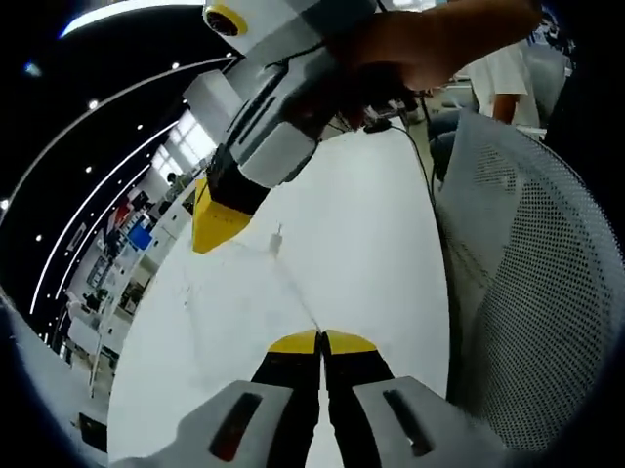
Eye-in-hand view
(1) Please tell me whether pixel (354, 280) or pixel (211, 79) is farther from the camera.
Solution: pixel (211, 79)
(2) Need the closer of pixel (322, 245) and pixel (453, 175) to the camera.
Solution: pixel (453, 175)
(3) How much farther into the scene does pixel (389, 209) lie than pixel (410, 299)? (in m) Roughly is fine. Just the number.
Solution: 0.12
(4) Give me the direct distance from pixel (410, 299) to pixel (389, 209). (in m) Roughly is fine. Just the number.
Solution: 0.18
(5) What's the distance from my viewpoint to pixel (253, 92)? (in m) Roughly is fine. Just the number.
Solution: 0.11
(6) Say how far pixel (322, 245) is from pixel (354, 280). (in m) Roughly is fine. Just the number.
Solution: 0.10
(7) Length of the straight line joining pixel (453, 175) and pixel (253, 92)? (in m) Roughly is fine. Just the number.
Solution: 0.26
